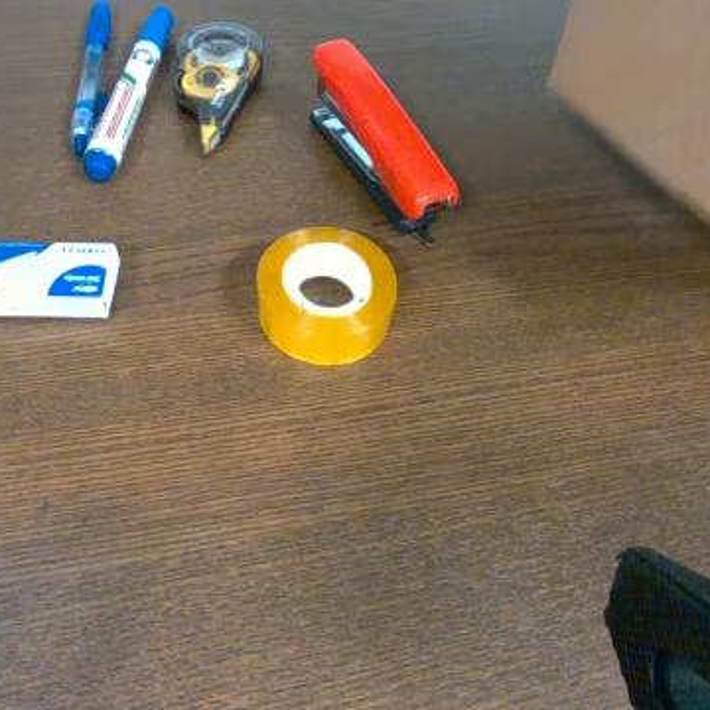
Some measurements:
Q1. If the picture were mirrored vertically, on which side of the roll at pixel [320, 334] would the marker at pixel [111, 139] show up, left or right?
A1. left

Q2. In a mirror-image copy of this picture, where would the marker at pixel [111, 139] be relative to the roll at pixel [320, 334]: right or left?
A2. right

